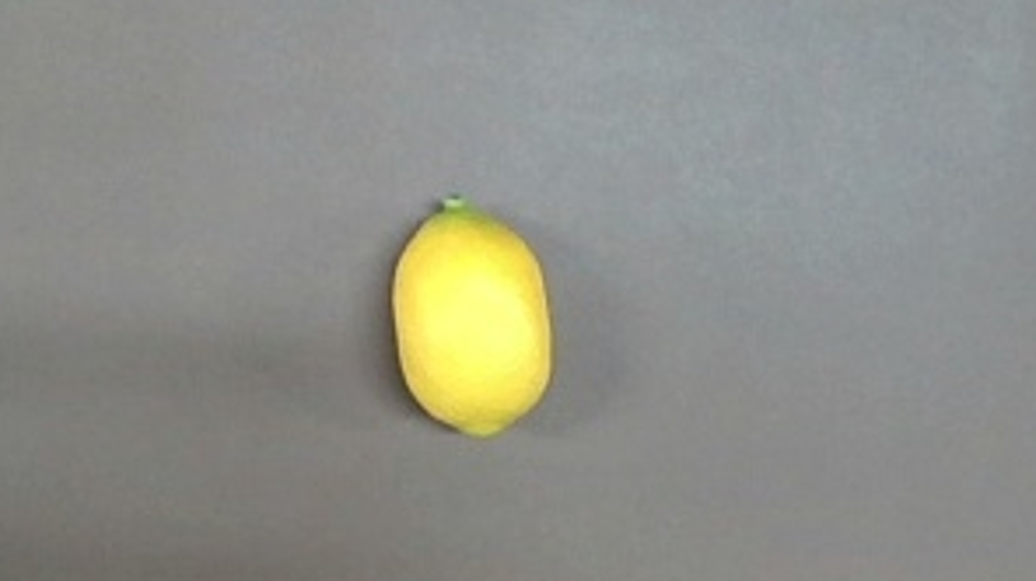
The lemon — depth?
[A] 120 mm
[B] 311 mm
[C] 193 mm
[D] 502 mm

[D]

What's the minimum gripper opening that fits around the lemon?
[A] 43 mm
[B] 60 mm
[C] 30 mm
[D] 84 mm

[B]

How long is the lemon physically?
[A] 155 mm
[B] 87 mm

[B]

